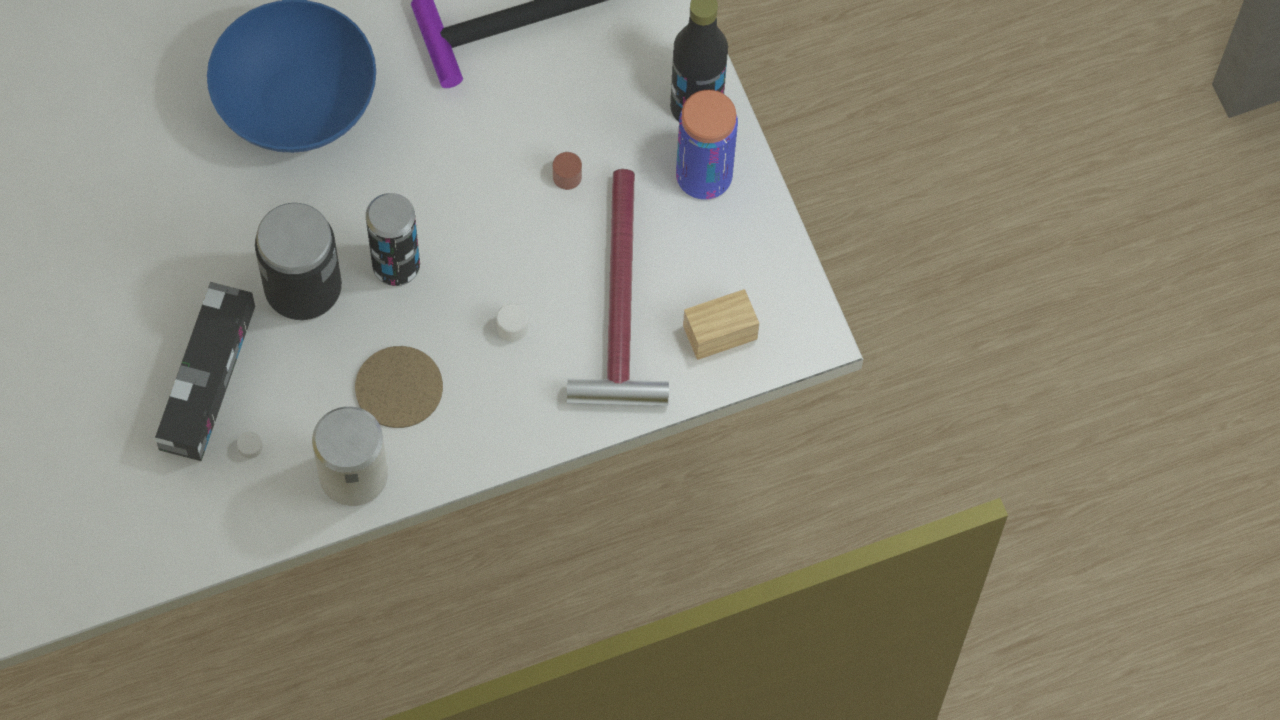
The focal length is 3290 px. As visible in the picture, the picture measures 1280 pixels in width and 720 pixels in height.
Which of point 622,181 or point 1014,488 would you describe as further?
point 1014,488

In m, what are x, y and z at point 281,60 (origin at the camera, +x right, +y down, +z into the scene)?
(-0.406, -0.339, 3.721)

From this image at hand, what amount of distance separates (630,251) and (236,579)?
0.562 meters

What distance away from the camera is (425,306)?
361.2 cm

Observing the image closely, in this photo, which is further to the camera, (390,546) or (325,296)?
(390,546)

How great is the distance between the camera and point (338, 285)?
3.587 meters

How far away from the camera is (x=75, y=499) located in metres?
3.517

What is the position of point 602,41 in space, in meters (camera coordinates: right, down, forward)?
(-0.043, -0.363, 3.745)

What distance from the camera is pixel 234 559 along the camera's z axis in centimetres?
349.3

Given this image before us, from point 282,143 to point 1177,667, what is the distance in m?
1.491

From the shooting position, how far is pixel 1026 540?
4472mm

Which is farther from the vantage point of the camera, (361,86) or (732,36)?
(732,36)

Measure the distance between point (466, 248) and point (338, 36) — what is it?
0.291 meters

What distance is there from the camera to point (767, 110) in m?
4.722

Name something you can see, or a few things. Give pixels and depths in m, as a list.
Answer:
- box (205, 371): 3.535 m
- bowl (291, 75): 3.716 m

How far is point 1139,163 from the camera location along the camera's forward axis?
15.417 feet

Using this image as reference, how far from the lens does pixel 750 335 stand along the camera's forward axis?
358.5 centimetres

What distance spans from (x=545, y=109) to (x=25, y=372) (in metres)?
0.649
